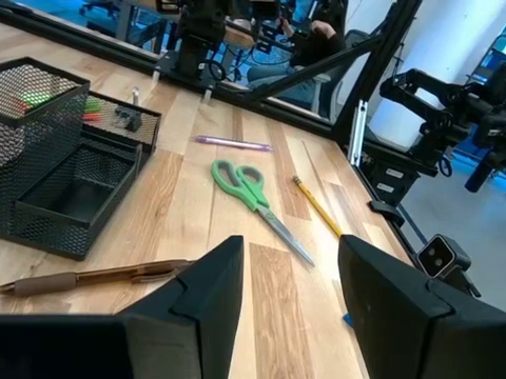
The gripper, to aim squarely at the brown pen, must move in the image down.
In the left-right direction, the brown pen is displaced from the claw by 10.1cm to the left.
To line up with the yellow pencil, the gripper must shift right.
